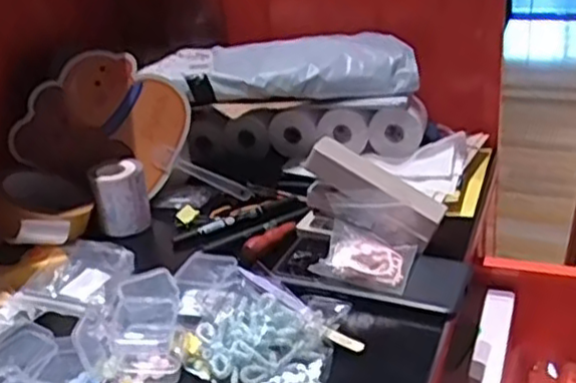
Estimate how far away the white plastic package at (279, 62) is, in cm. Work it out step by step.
Edge pixels: (138, 72), (414, 57)
True size ≈ 30.7 cm
Apparent size = sqrt((414 - 138)^2 + (72 - 57)^2) = 276 px
Focal length ≈ 700 px
Depth = focal length * true size / apparent size = 700 * 30.7 / 276 = 77.9 cm
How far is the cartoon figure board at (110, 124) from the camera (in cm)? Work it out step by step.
Edge pixels: (30, 93), (183, 145)
True size ≈ 16.9 cm
Apparent size = sqrt((183 - 30)^2 + (145 - 93)^2) = 162 px
Depth = focal length * true size / apparent size = 700 * 16.9 / 162 = 73.0 cm
